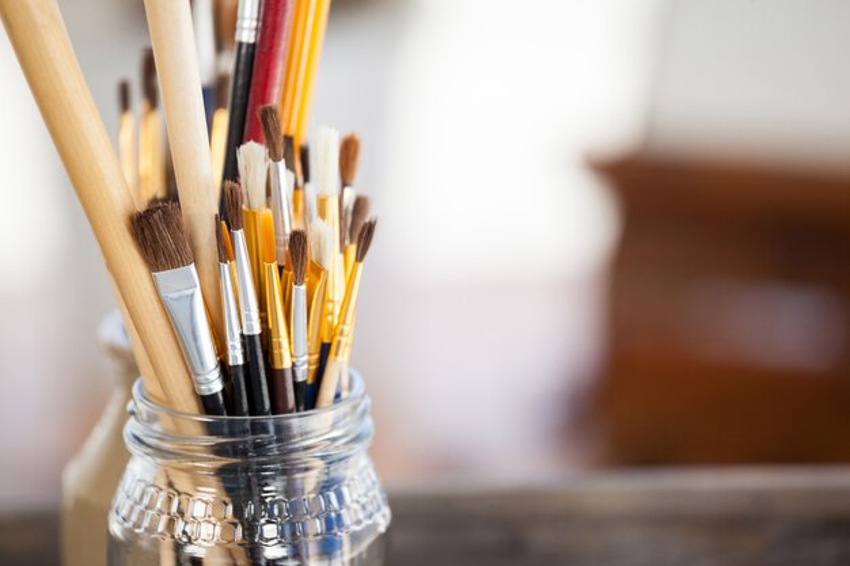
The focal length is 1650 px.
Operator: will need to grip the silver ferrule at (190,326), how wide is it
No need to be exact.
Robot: 0.01 m
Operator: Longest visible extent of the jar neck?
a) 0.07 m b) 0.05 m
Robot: a
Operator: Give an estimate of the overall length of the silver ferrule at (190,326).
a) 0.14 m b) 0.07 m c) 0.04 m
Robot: c
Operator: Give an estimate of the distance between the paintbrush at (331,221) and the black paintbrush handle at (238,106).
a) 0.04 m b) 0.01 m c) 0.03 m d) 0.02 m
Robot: a
